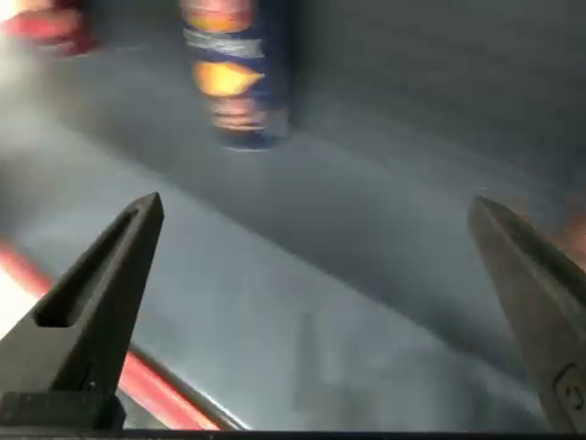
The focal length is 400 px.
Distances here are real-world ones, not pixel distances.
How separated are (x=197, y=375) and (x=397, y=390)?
0.494 ft

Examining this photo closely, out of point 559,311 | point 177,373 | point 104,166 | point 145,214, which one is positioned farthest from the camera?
point 104,166

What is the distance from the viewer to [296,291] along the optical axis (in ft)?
1.137

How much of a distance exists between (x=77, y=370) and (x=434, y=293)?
317 millimetres

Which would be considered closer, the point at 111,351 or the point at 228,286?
the point at 111,351

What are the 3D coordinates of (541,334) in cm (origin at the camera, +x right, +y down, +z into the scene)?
(5.5, 2.5, 8.8)

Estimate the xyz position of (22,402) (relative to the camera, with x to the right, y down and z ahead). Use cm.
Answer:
(-4.1, 2.8, 6.0)

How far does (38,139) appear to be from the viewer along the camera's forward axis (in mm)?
473

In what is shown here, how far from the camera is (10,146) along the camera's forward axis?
18.43 inches

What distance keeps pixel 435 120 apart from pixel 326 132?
121mm

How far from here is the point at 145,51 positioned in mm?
535

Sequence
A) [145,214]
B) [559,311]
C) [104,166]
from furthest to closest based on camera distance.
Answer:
1. [104,166]
2. [145,214]
3. [559,311]

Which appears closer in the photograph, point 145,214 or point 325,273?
point 145,214

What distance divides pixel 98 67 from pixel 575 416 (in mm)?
629

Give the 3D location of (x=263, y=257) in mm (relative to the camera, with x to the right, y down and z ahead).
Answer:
(-27, 34, 368)

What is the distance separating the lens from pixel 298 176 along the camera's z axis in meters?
0.428

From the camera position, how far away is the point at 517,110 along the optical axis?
13.36 inches

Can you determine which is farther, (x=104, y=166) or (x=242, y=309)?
(x=104, y=166)

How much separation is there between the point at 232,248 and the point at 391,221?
155mm

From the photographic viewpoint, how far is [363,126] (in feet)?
1.393

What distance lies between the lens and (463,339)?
32.0 cm

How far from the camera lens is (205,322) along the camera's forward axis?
1.084 feet

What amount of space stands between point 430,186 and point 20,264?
40.1 centimetres
